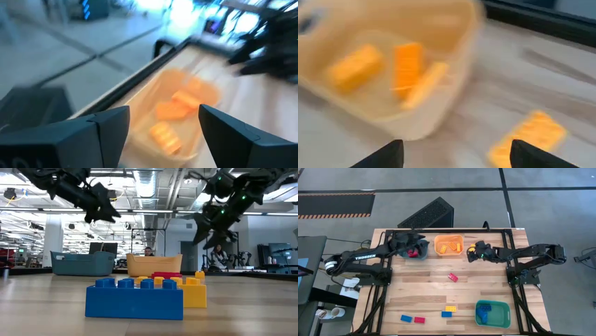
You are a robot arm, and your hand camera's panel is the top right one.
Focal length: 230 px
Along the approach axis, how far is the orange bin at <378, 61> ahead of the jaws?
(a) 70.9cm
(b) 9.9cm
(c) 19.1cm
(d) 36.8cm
(c)
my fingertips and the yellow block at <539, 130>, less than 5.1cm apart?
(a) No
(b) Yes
(a)
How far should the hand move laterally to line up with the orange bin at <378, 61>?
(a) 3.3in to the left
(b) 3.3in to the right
(a)
